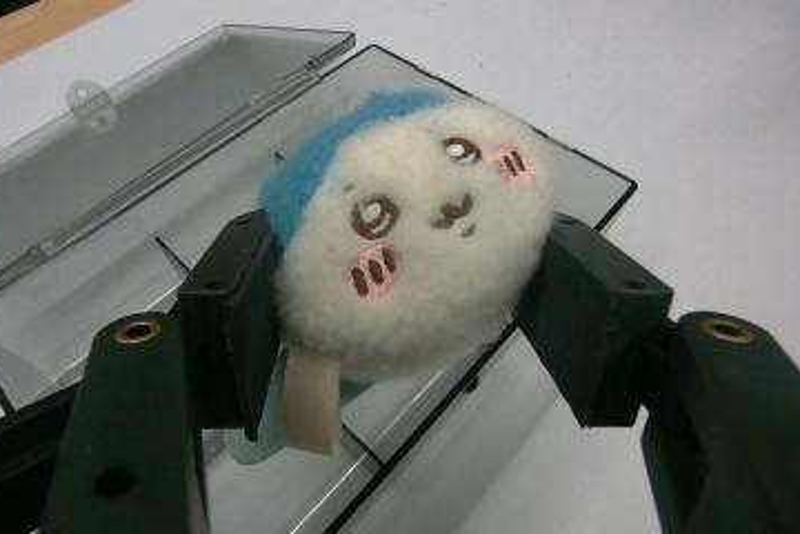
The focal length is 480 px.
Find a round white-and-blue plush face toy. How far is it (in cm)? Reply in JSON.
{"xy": [407, 201], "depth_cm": 7.4}
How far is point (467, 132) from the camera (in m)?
0.079
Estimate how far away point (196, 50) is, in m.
0.285
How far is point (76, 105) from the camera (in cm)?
25.7
